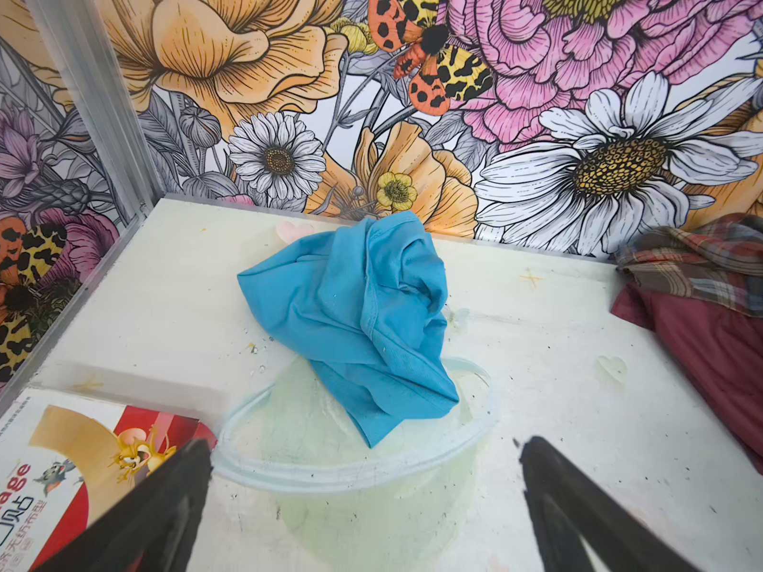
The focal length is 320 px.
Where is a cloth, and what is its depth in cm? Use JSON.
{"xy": [356, 322], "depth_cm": 30.3}
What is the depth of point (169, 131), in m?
0.417
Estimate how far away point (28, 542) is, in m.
0.185
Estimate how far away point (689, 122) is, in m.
0.377
